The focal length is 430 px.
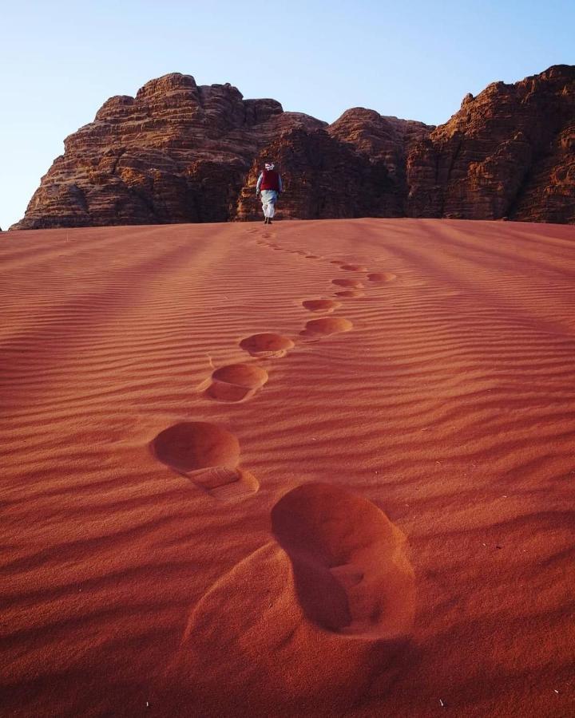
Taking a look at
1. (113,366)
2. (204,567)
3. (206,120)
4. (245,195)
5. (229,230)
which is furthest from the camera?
(206,120)

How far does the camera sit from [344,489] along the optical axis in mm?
1599

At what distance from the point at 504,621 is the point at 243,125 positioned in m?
48.1

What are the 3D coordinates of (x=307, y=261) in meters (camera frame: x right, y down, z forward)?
(0.29, -1.39, 6.14)

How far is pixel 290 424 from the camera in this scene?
80.4 inches

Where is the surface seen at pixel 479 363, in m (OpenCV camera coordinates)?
(1.17, 0.03, 2.62)

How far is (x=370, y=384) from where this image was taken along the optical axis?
243 cm

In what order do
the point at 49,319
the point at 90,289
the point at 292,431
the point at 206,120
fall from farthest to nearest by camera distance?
the point at 206,120 → the point at 90,289 → the point at 49,319 → the point at 292,431

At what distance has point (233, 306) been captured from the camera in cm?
389

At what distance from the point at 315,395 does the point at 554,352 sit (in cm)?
167

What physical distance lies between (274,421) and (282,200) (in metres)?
30.2

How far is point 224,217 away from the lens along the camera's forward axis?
3291 centimetres

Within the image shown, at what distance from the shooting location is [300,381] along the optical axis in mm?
2422

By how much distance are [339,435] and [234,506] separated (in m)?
0.65

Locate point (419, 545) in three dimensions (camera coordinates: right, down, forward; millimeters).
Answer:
(417, 588, 1359)

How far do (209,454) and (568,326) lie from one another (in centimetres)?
301

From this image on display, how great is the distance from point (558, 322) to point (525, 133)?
33.8m

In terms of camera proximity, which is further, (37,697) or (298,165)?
(298,165)

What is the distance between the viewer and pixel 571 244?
7.72 metres

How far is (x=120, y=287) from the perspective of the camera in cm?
469

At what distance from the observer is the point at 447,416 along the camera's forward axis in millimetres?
2072

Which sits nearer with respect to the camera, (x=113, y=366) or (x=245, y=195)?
(x=113, y=366)

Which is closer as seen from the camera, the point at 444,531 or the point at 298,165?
the point at 444,531
